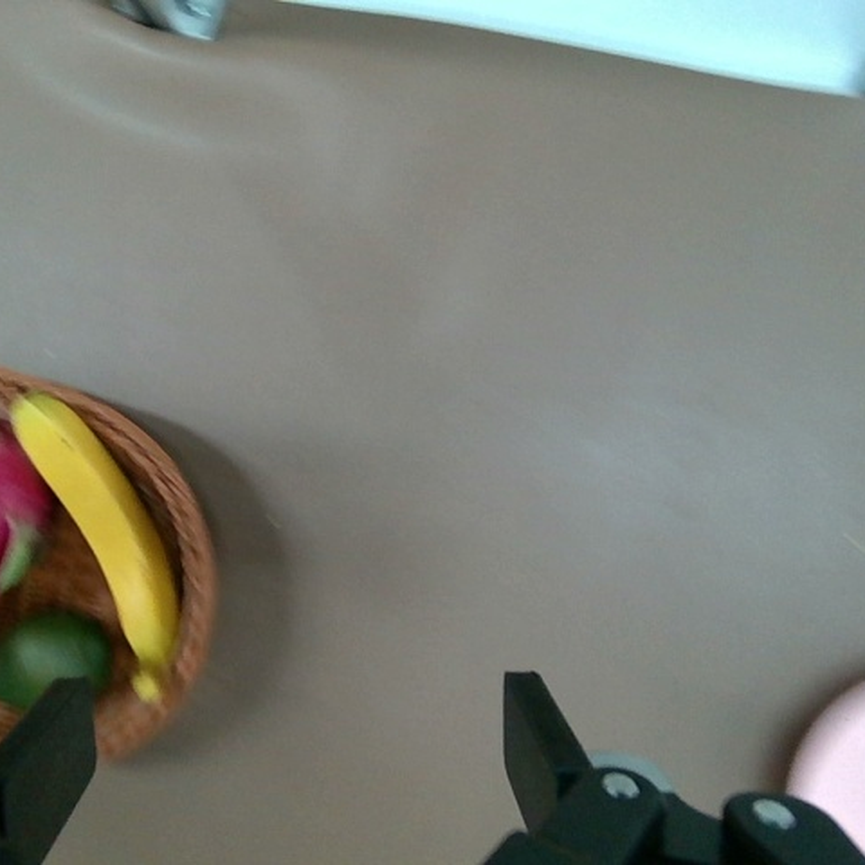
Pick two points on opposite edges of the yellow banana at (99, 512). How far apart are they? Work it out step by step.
True size ≈ 18.4 cm
Edge pixels: (44, 393), (171, 664)
Size in the image = sqrt((171 - 44)^2 + (664 - 393)^2) = 299 px
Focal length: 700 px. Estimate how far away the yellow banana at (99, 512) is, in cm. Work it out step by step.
Depth = focal length * true size / size in the image = 700 * 18.4 / 299 = 43.1 cm
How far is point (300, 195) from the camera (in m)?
0.493
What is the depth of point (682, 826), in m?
0.101
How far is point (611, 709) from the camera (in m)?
0.449
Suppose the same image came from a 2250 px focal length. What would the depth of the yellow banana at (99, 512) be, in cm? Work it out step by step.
Depth = focal length * true size / size in the image = 2250 * 18.4 / 299 = 138.5 cm
